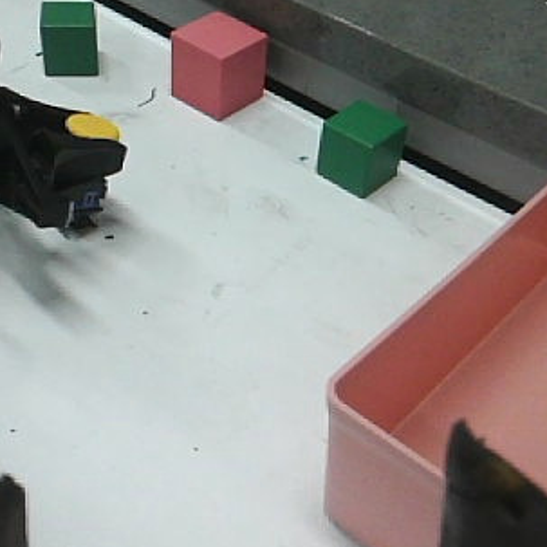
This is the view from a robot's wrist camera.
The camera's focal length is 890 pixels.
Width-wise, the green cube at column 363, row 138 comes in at 67 mm.
